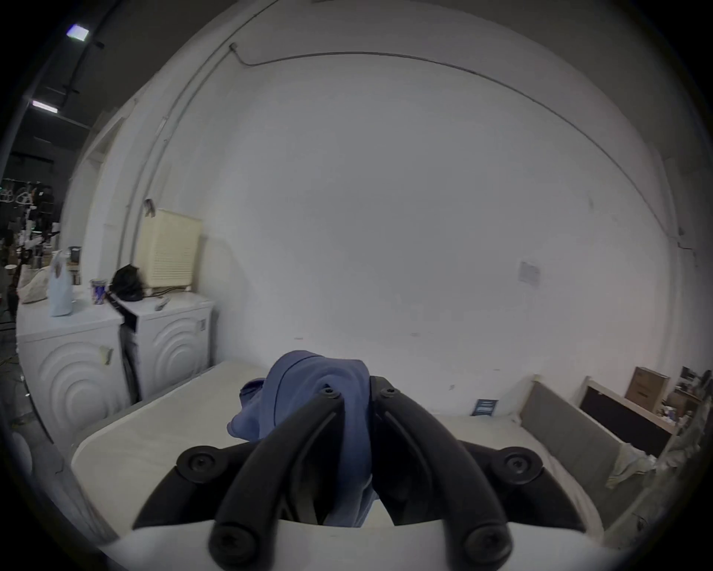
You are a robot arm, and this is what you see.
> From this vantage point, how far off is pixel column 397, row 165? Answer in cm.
110.7 cm
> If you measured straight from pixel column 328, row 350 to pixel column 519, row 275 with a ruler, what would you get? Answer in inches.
49.5 in
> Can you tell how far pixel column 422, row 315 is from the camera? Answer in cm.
112.6 cm
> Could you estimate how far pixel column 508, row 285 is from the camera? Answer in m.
1.065 m
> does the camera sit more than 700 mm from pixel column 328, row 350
Yep
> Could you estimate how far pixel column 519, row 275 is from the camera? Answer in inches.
41.5 in
